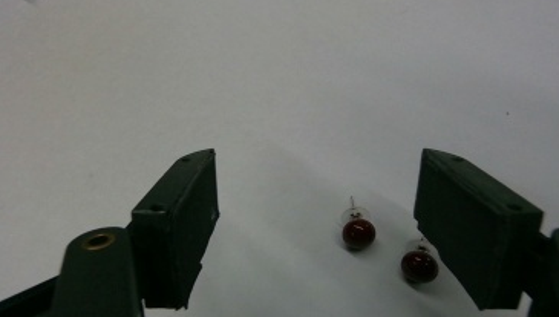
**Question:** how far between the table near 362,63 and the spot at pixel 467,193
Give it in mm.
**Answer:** 105 millimetres

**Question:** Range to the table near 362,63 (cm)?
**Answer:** 16.2 centimetres

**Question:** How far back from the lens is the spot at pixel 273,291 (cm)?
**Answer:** 11.8 centimetres

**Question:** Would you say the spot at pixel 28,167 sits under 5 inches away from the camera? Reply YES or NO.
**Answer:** NO

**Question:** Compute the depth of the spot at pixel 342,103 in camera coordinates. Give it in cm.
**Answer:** 15.3 centimetres

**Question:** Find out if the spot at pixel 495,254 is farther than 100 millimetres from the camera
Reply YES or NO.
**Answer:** NO

